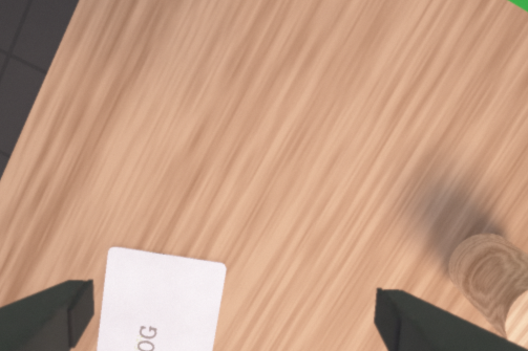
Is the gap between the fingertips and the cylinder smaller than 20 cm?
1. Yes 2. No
1
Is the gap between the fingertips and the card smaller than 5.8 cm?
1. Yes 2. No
2
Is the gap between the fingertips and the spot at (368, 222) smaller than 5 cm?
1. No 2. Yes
1
